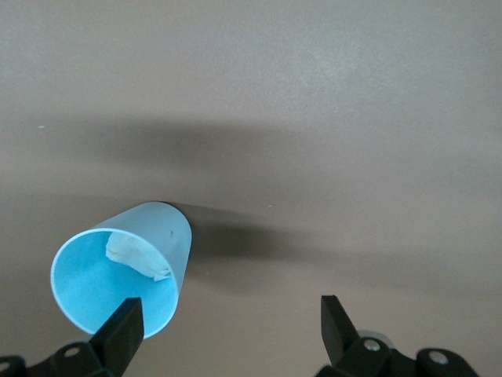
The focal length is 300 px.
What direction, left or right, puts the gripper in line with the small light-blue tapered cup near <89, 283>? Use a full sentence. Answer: To grasp the small light-blue tapered cup near <89, 283>, the jaws have to slide left.
